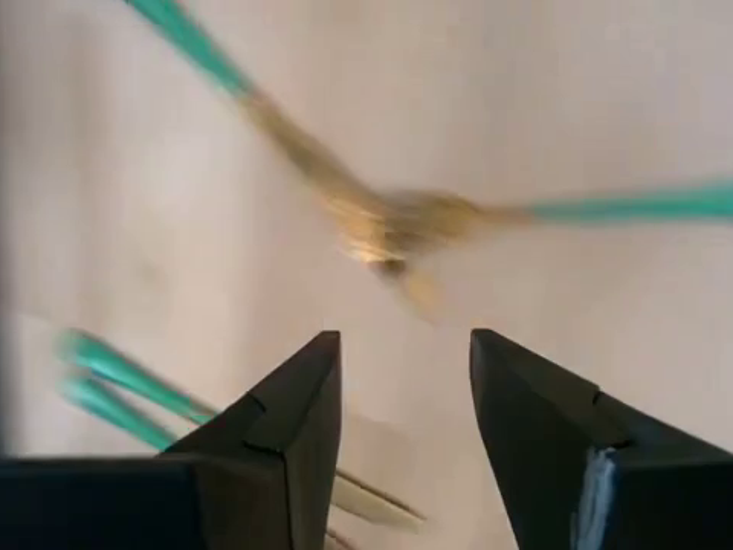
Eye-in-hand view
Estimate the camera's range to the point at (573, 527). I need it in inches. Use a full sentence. In this image, the depth of the point at (573, 527) is roughly 2.6 inches.
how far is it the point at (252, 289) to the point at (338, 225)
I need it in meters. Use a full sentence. The Euclidean distance from the point at (252, 289) to the point at (338, 225) measures 0.059 meters.
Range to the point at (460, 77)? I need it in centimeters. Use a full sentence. Seen from the camera, the point at (460, 77) lies at a depth of 19.9 centimeters.
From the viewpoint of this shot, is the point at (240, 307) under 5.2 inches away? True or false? False
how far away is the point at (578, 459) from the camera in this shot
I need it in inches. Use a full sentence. The distance between the lens and the point at (578, 459) is 2.5 inches.
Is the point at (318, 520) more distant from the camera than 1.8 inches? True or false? True
